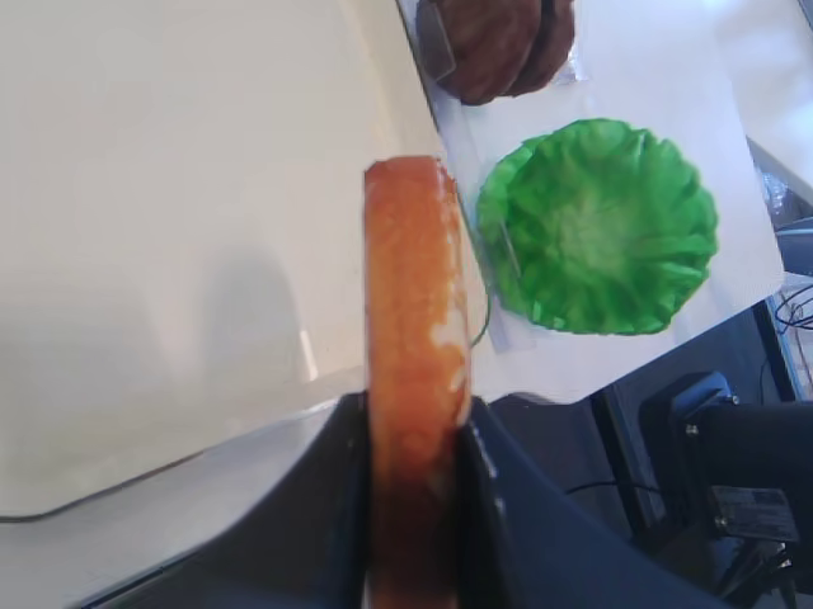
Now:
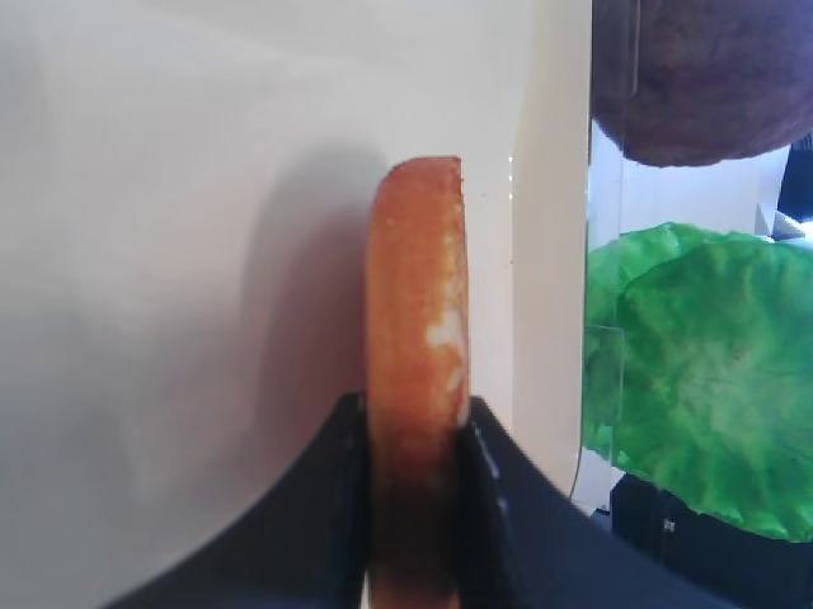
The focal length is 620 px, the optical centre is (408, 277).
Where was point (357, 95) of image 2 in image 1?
[259, 91]
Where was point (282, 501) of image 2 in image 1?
on the gripper
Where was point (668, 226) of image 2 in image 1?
[522, 144]
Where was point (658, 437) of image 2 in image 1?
[565, 291]
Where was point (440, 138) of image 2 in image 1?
[323, 111]
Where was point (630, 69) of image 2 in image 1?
[448, 54]
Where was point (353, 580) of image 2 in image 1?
on the gripper
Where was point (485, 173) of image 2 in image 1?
[367, 130]
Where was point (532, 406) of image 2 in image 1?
hidden
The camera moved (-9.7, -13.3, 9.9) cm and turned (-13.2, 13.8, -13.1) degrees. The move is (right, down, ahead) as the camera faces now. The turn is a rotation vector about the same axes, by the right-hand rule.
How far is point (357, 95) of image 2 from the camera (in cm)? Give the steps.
Match in image 1: (259, 91)
Lens distortion: small
With the camera's turn undone = (259, 91) rotated by (13.2, -13.8, 13.1) degrees = (136, -162)
Disparity in y = -162 − 95 = -257 px
Pixels from centre = -162 − 277 = -439 px
Depth = (focal length × move down − pixels from centre × move ahead) ÷ disparity = (620 × (-13.3) − (-439) × 9.9) ÷ (-257) = (-8246 − (-4346.1)) ÷ (-257) = -3899.9 ÷ (-257) = 15.2 cm
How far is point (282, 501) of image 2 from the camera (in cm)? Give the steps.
Match in image 1: it moves with the camera, so can't triangulate
Depth by eye ≈ 8.0 cm
